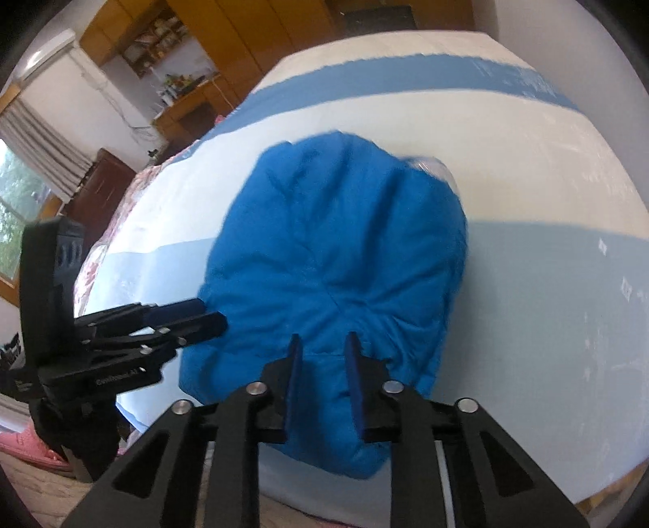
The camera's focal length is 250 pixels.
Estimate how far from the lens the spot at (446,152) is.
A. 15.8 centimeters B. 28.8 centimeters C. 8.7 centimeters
B. 28.8 centimeters
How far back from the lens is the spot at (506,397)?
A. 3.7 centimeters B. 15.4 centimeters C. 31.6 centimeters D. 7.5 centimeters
B. 15.4 centimeters
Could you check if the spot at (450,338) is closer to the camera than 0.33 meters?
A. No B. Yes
B. Yes
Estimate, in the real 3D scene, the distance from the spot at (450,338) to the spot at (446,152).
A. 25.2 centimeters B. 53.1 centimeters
A. 25.2 centimeters
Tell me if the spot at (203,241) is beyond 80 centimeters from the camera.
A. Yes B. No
B. No
